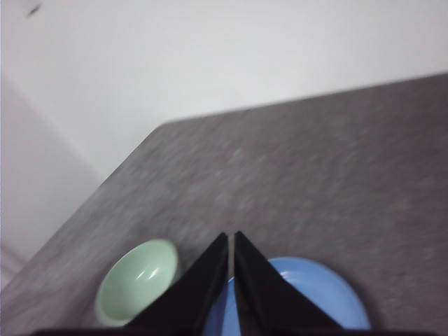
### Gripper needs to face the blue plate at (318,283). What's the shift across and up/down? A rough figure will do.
11 cm to the right; 20 cm down

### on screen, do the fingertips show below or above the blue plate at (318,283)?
above

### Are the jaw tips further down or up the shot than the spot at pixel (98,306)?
up

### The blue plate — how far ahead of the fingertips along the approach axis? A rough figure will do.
20 cm

